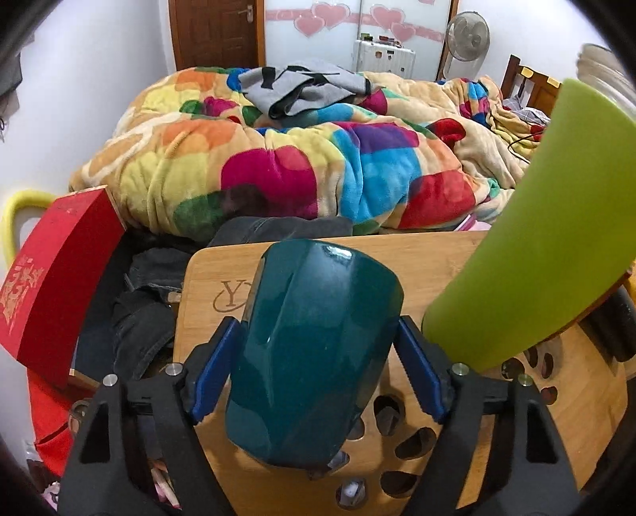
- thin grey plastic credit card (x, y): no thin grey plastic credit card visible
- the wooden table at column 429, row 254 camera distance: 0.186 m
